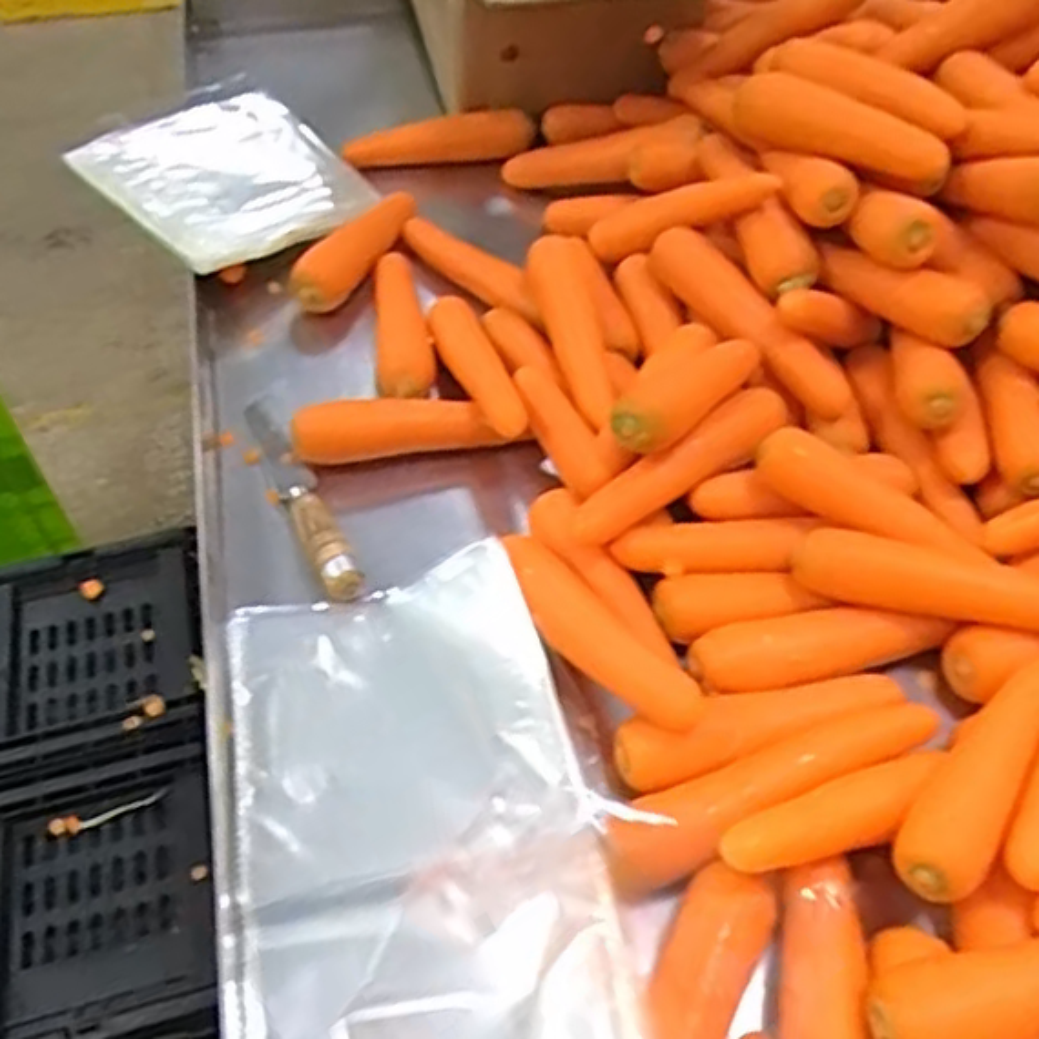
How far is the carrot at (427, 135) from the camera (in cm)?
99.8
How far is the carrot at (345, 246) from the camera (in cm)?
86.9
